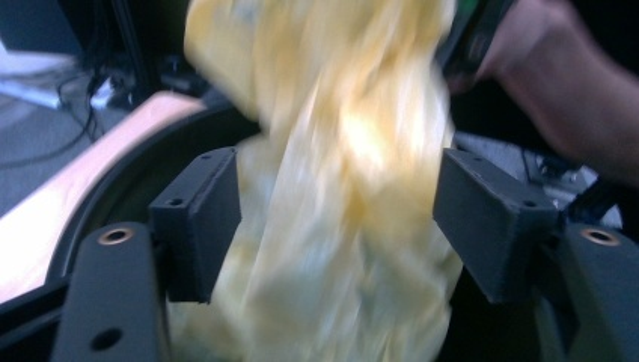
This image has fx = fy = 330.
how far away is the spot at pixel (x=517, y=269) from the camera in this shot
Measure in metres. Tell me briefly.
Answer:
That's 0.08 m.
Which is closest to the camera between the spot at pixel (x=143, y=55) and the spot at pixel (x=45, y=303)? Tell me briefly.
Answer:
That would be the spot at pixel (x=45, y=303).
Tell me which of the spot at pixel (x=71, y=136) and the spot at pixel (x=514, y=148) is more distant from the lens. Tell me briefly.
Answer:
The spot at pixel (x=514, y=148) is further.
